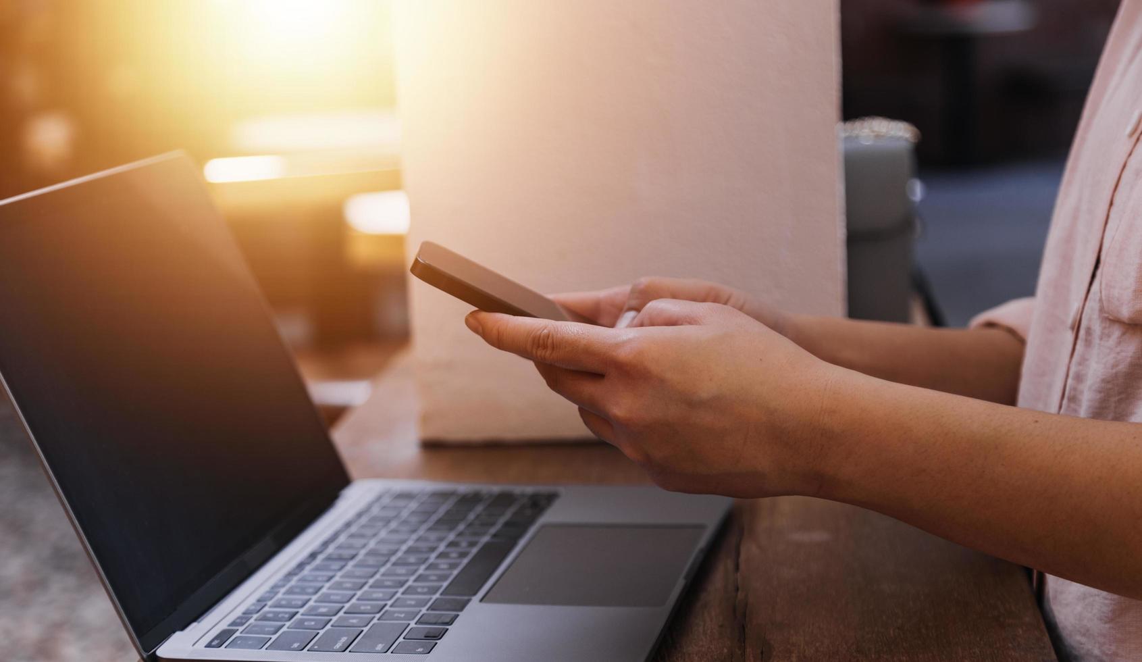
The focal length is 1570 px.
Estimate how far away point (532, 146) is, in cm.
114.4
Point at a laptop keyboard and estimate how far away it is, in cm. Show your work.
Position in the image: (387, 575)
Edge pixels: (209, 647), (555, 496)
Apparent size = sqrt((555 - 209)**2 + (647 - 496)**2) = 378 px
True size ~ 21.4 cm
Depth = focal length * true size / apparent size = 1570 * 21.4 / 378 = 88.9 cm
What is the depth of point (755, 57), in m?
1.107
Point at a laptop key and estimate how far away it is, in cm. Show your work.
Position in the image: (477, 569)
Edge pixels: (442, 595), (508, 542)
Apparent size = sqrt((508 - 442)**2 + (595 - 542)**2) = 85 px
True size ~ 4.8 cm
Depth = focal length * true size / apparent size = 1570 * 4.8 / 85 = 88.7 cm
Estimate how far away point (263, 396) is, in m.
0.983
